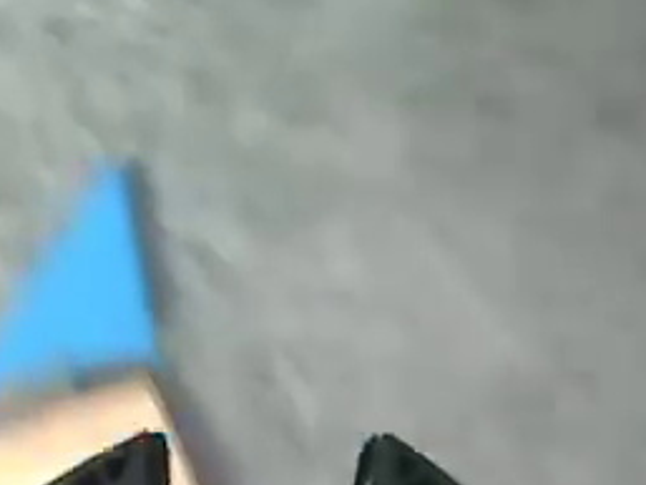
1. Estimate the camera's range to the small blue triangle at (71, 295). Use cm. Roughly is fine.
Somewhere near 21 cm.
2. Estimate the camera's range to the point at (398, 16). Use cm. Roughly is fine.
Somewhere near 21 cm.
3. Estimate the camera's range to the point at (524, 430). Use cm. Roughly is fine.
Somewhere near 23 cm.
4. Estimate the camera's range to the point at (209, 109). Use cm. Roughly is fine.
Somewhere near 21 cm.
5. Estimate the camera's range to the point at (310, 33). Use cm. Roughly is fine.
Somewhere near 21 cm.
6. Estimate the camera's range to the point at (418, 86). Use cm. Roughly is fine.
Somewhere near 21 cm.
